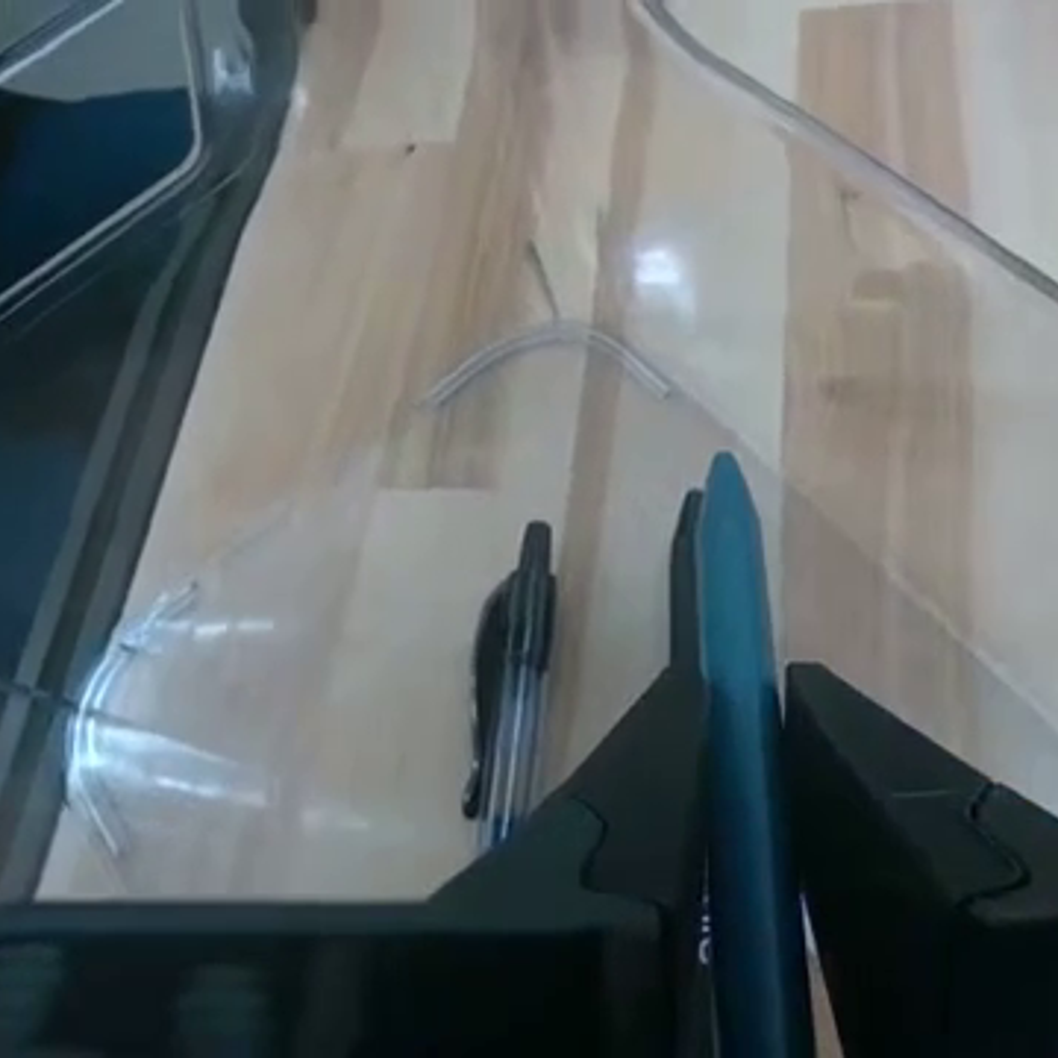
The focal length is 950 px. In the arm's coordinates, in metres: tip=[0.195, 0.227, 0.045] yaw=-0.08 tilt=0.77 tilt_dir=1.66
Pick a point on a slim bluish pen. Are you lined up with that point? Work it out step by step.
Slim bluish pen: pixel (733, 692)
Spot straight below the gripper: (746, 693)
Offset right in the image ≈ -0.001 m
Offset up in the image ≈ -0.001 m
Image right, in the arm's axes = (cos(yaw), sin(yaw)) = (cos(-0.08), sin(-0.08)) = (0.997, -0.080)
Image up, in the arm's axes = (-sin(yaw), cos(yaw)) = (0.080, 0.997)
Move = offset right * image right + offset up * image up = -0.001 * (0.997, -0.080) + (-0.001) * (0.080, 0.997) = (-0.001, -0.001) m
Target = tip + move = (0.195, 0.227) + (-0.001, -0.001) = (0.194, 0.226) m
Length of the move = sqrt((-0.001)^2 + (-0.001)^2) = 0.001 m
Lined up (within 0.02 m)? 0.001 < 0.02, so yes
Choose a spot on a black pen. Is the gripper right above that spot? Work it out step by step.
Black pen: pixel (504, 674)
Spot straight below the gripper: (746, 693)
Offset right in the image ≈ -0.049 m
Offset up in the image ≈ 0.019 m
Image right, in the arm's axes = (cos(yaw), sin(yaw)) = (cos(-0.08), sin(-0.08)) = (0.997, -0.080)
Image up, in the arm's axes = (-sin(yaw), cos(yaw)) = (0.080, 0.997)
Move = offset right * image right + offset up * image up = -0.049 * (0.997, -0.080) + 0.019 * (0.080, 0.997) = (-0.047, 0.023) m
Target = tip + move = (0.195, 0.227) + (-0.047, 0.023) = (0.148, 0.250) m
Length of the move = sqrt((-0.047)^2 + 0.023^2) = 0.052 m
Lined up (within 0.02 m)? 0.052 >= 0.02, so no
